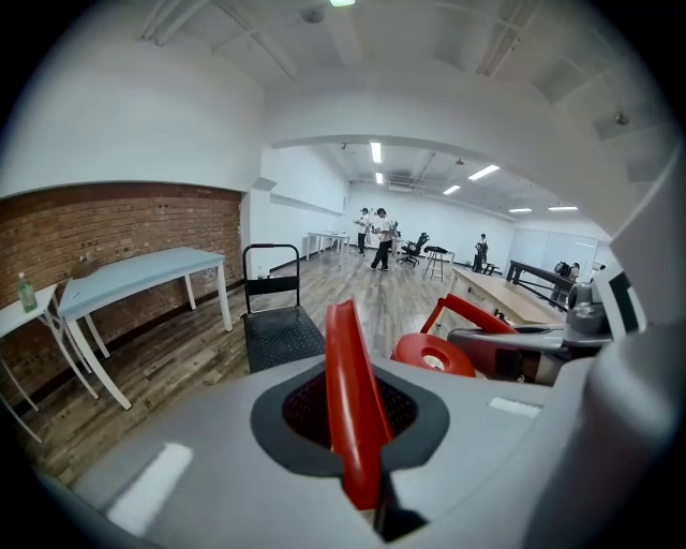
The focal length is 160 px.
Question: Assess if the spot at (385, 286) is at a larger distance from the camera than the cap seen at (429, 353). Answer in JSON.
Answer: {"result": true}

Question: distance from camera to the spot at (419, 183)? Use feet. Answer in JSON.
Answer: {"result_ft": 17.4}

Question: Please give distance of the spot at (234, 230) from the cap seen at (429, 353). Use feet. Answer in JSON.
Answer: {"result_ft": 8.0}

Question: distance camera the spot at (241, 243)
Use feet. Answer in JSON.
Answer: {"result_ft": 6.8}

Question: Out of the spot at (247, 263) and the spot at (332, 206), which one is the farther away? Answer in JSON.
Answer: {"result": "spot at (332, 206)"}

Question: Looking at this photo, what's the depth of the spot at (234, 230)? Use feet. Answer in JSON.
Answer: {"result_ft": 6.2}

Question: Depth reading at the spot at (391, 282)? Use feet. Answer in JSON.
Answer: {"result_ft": 10.0}

